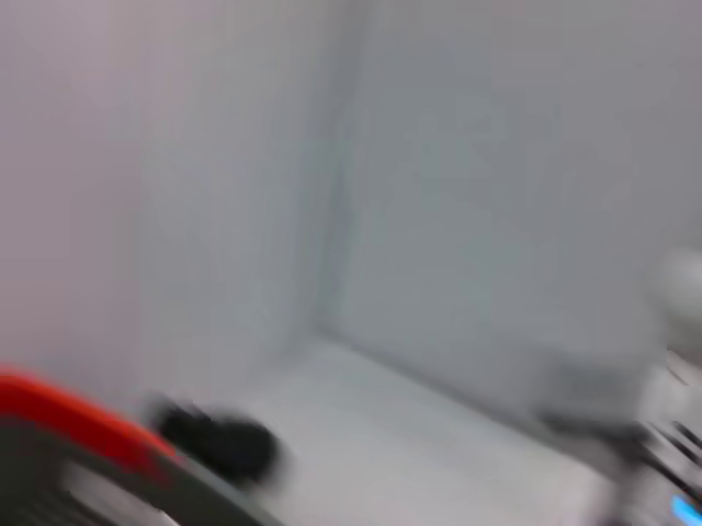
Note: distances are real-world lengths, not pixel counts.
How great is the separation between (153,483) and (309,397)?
40.1 cm

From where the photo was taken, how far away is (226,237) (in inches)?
27.54

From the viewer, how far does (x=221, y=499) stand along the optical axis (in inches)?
14.02

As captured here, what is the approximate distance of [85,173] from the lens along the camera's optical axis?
48.7 centimetres

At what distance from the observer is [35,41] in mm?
411

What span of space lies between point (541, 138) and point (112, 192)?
18.54 inches

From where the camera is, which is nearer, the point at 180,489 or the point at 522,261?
the point at 180,489

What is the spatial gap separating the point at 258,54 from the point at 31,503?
427mm

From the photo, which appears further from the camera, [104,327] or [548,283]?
[548,283]

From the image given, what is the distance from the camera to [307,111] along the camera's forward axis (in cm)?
77.1

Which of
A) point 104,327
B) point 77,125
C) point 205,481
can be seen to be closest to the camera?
point 205,481

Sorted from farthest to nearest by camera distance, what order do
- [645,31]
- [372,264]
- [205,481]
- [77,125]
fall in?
[372,264], [645,31], [77,125], [205,481]

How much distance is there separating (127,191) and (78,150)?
0.067 metres

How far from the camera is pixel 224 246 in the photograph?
703 millimetres

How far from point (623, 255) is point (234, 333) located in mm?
452

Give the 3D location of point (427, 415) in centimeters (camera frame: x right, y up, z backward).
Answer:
(10.0, -17.8, -79.9)

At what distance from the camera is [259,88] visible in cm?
66.1

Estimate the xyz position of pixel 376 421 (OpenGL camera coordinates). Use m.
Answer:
(0.038, -0.176, -0.762)

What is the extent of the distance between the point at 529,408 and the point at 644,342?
6.37 inches

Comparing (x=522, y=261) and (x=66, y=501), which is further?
(x=522, y=261)

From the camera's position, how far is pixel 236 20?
1.924 ft

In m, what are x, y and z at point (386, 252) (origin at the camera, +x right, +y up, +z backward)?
(0.056, 0.019, -0.865)

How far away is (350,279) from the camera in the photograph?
89.8cm
